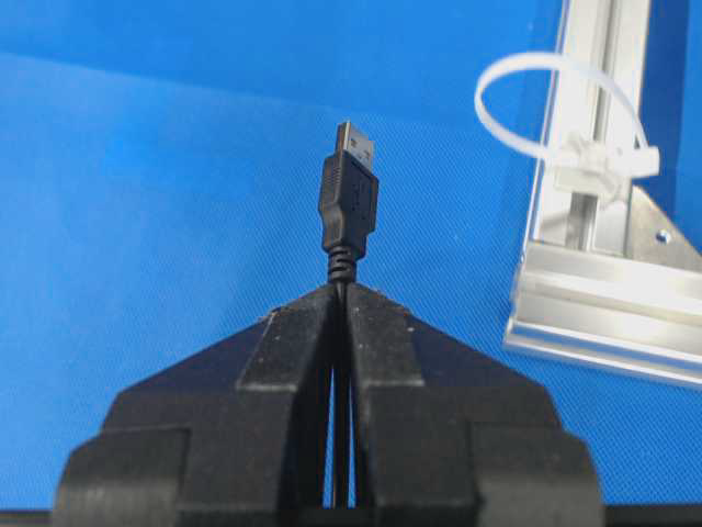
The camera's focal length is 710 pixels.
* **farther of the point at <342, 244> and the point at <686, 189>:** The point at <686, 189>.
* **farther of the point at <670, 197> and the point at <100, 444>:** The point at <670, 197>.
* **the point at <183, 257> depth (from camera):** 0.268 m.
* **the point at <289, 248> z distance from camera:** 0.267 m.
